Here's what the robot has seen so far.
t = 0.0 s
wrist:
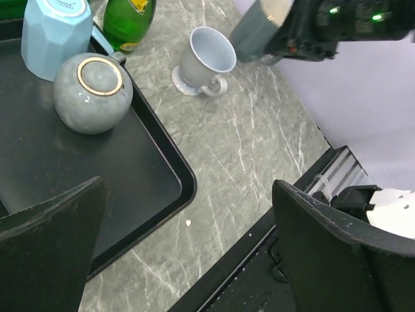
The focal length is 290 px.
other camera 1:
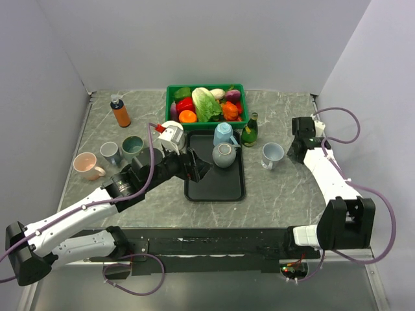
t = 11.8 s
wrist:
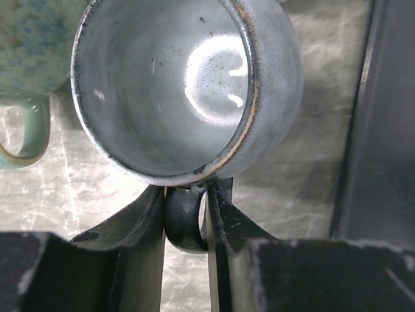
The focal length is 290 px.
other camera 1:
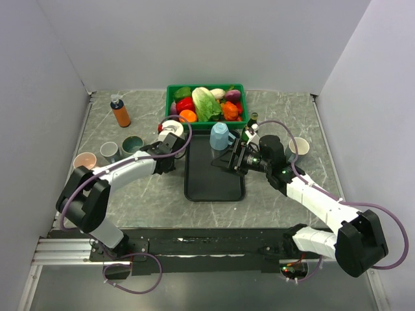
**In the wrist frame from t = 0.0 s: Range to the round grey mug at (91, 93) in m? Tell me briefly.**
It's roughly 0.328 metres from the lens.

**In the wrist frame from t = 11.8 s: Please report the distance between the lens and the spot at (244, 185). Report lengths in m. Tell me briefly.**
It's 0.204 metres away.

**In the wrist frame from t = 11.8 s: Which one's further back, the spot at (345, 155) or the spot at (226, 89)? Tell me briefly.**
The spot at (345, 155) is deeper.

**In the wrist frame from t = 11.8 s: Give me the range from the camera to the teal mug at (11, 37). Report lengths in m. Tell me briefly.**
Looks like 0.126 metres.

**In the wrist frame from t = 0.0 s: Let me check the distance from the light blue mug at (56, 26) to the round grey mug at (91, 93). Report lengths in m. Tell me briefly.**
roughly 0.084 metres

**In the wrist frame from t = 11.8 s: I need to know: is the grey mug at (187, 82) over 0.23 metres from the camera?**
no

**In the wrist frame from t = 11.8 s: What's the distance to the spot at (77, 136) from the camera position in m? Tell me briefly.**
Roughly 0.212 metres from the viewpoint.

